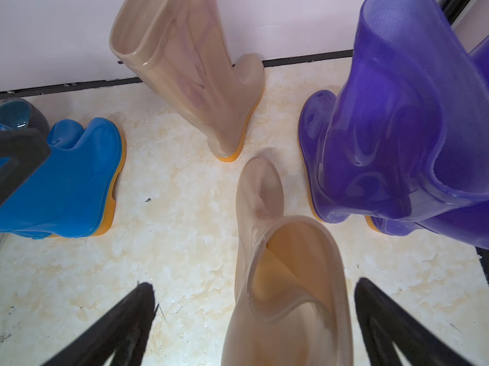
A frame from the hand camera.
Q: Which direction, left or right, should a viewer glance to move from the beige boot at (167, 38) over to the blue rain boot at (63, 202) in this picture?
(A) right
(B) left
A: B
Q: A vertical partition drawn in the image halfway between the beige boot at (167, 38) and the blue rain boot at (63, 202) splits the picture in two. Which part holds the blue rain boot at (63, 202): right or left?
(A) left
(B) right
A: A
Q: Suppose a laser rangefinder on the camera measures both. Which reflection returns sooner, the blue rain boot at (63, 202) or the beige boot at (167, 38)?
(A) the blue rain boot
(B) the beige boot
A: B
